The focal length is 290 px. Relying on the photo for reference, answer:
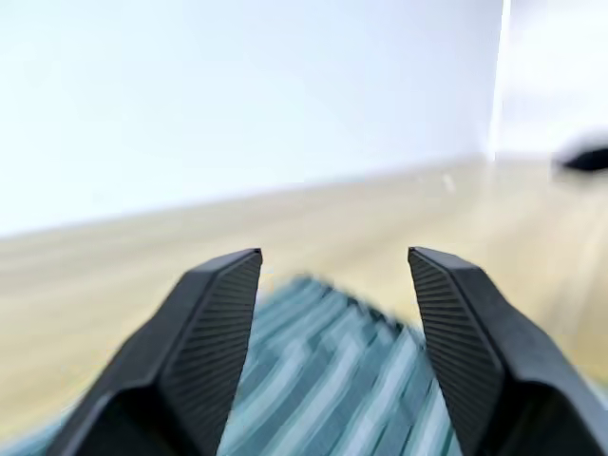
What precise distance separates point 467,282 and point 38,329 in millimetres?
380

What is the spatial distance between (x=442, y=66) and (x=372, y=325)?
3.241 feet

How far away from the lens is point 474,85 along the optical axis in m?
1.022

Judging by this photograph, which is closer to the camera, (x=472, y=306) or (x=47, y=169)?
(x=472, y=306)

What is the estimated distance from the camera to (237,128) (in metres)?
0.625

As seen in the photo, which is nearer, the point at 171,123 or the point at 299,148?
the point at 171,123

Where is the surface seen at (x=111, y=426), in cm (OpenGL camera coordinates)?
(-3.2, -2.9, -4.6)

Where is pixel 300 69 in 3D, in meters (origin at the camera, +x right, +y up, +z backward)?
(-0.022, 0.411, -0.679)

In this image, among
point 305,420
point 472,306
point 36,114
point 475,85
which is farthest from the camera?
point 475,85

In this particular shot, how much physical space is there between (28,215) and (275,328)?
1.549ft

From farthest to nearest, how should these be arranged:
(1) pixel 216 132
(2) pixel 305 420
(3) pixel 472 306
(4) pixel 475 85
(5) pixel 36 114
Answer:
(4) pixel 475 85 → (1) pixel 216 132 → (5) pixel 36 114 → (2) pixel 305 420 → (3) pixel 472 306

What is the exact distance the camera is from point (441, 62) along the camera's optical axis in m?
0.913

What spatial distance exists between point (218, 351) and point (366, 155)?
86.2 cm

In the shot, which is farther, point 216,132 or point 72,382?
point 216,132

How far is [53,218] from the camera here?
0.470 meters

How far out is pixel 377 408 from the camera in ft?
0.621

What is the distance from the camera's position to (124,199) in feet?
1.735

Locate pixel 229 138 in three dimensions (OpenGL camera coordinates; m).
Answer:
(-0.174, 0.228, -0.620)

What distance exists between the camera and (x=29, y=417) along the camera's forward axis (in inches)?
7.97

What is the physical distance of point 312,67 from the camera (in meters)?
0.694

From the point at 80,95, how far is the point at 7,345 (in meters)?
0.384

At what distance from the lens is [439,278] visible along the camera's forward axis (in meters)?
0.074

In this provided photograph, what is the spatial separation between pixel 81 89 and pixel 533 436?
2.044 feet
